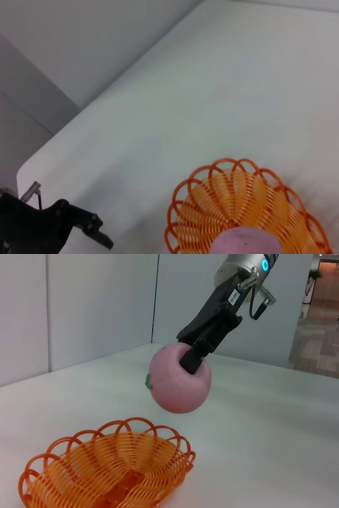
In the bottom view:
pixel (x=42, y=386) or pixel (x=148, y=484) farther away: Pixel (x=42, y=386).
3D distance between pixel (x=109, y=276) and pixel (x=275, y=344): 40.6 cm.
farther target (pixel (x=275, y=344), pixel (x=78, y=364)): Pixel (x=275, y=344).
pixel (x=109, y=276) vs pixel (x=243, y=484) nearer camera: Pixel (x=243, y=484).
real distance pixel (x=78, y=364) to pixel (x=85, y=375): 6.7 cm.
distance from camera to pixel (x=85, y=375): 58.3 cm.
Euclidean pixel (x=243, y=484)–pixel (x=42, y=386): 35.3 cm.
